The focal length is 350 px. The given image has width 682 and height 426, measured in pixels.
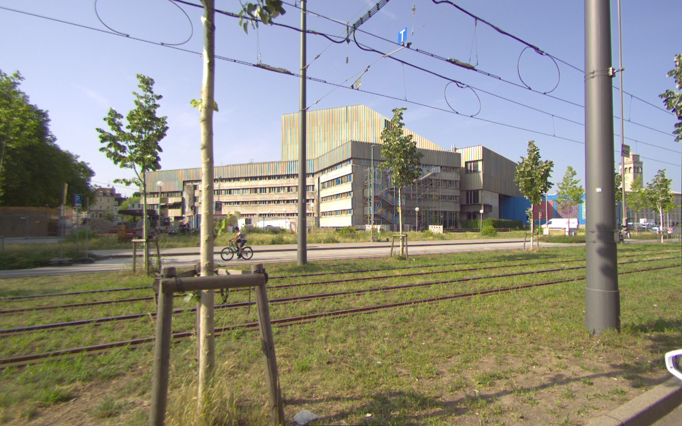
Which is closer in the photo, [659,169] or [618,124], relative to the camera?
[618,124]

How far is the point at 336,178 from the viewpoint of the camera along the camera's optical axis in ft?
226

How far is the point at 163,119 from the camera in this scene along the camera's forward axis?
11391mm

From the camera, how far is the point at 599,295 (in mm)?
4535

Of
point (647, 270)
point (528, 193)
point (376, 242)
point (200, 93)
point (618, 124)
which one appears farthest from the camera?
point (376, 242)

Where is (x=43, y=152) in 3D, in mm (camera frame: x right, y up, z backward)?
(-50598, 10152, -58862)

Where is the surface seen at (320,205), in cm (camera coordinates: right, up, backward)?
(-480, 199, -7397)

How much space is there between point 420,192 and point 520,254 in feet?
168

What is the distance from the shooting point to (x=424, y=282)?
8.94 metres

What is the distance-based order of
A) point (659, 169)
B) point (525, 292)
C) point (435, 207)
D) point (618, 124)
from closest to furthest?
point (618, 124), point (525, 292), point (659, 169), point (435, 207)

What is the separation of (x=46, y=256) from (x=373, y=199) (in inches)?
2014

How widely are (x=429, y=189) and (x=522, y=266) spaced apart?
2255 inches

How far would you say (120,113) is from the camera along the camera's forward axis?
33.5 feet

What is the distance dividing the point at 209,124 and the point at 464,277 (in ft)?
28.9

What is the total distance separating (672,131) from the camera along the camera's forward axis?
806 cm

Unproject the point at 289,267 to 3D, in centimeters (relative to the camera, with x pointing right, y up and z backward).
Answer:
(-176, -164, -1141)

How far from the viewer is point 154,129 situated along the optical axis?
11.1 m

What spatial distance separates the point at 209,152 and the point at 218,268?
971cm

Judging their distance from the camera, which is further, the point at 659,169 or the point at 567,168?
the point at 567,168

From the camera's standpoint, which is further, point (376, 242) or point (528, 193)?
point (376, 242)

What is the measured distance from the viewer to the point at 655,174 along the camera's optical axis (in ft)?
103

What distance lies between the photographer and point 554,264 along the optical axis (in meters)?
12.9

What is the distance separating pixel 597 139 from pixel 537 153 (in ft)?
61.0
